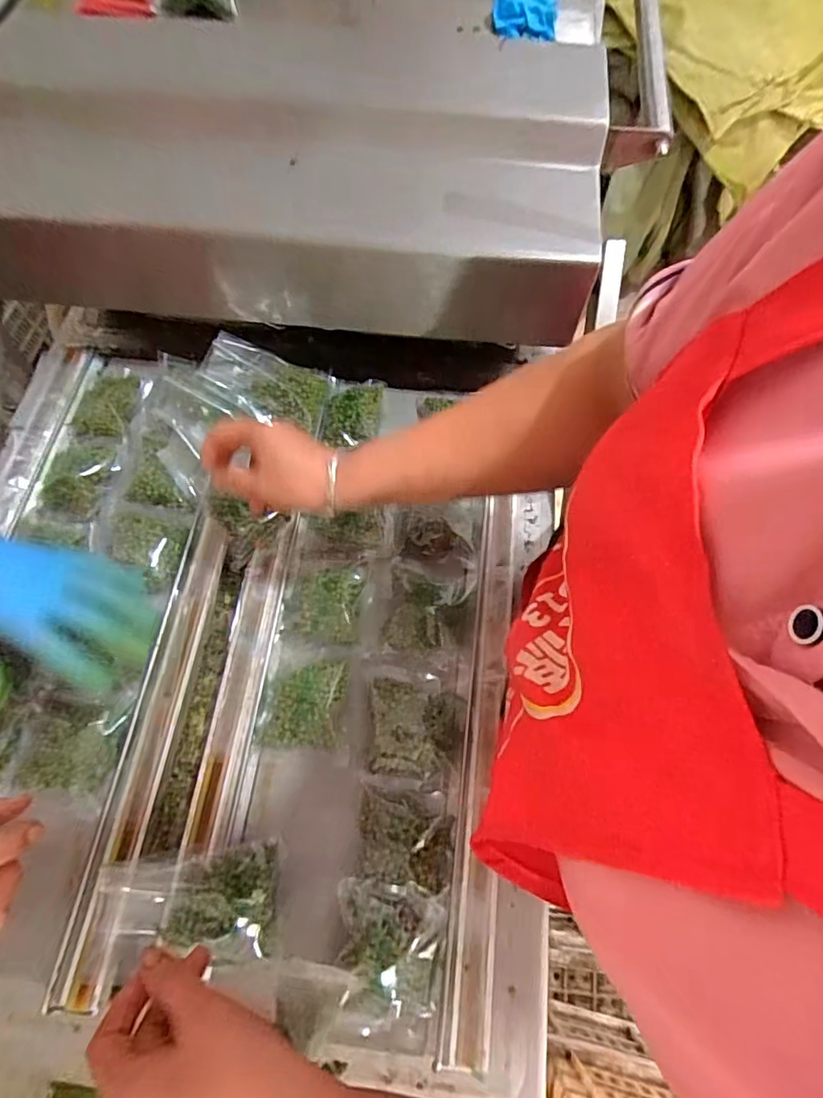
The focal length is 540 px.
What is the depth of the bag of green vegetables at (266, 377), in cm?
56.1
